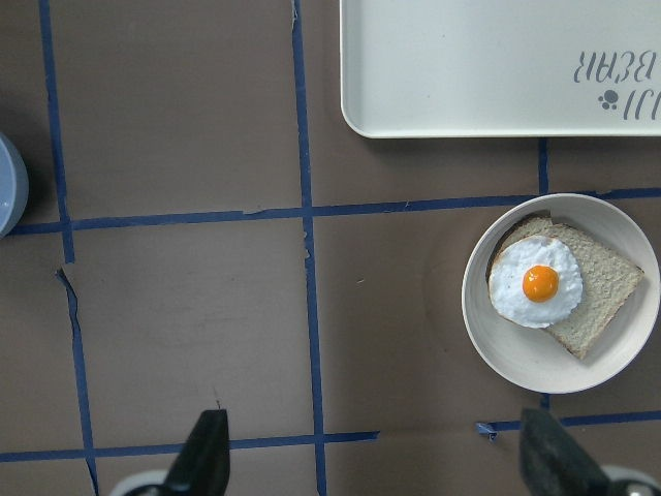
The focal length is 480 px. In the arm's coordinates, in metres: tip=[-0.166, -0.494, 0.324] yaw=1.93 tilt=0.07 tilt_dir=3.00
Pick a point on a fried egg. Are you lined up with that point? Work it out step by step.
Fried egg: pixel (535, 281)
Going straight down, the gripper lands at: (337, 290)
Gap right in the image ≈ 0.188 m
Gap up in the image ≈ 0.008 m
Image right, in the arm's axes = (cos(yaw), sin(yaw)) = (cos(1.93), sin(1.93)) = (-0.352, 0.936)
Image up, in the arm's axes = (-sin(yaw), cos(yaw)) = (-0.936, -0.352)
Move = gap right × image right + gap up × image up = 0.188 × (-0.352, 0.936) + 0.008 × (-0.936, -0.352) = (-0.074, 0.173) m
Goal = tip + move = (-0.166, -0.494) + (-0.074, 0.173) = (-0.240, -0.321) m
Length of the move = √((-0.074)² + 0.173²) = 0.188 m
Lined up (within 0.02 m)? 0.188 ≥ 0.02, so no
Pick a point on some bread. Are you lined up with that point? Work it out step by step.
Bread: pixel (611, 276)
Going straight down, the gripper lands at: (337, 290)
Gap right in the image ≈ 0.271 m
Gap up in the image ≈ 0.010 m
Image right, in the arm's axes = (cos(yaw), sin(yaw)) = (cos(1.93), sin(1.93)) = (-0.352, 0.936)
Image up, in the arm's axes = (-sin(yaw), cos(yaw)) = (-0.936, -0.352)
Move = gap right × image right + gap up × image up = 0.271 × (-0.352, 0.936) + 0.010 × (-0.936, -0.352) = (-0.105, 0.250) m
Goal = tip + move = (-0.166, -0.494) + (-0.105, 0.250) = (-0.271, -0.244) m
Length of the move = √((-0.105)² + 0.250²) = 0.271 m
Lined up (within 0.02 m)? 0.271 ≥ 0.02, so no
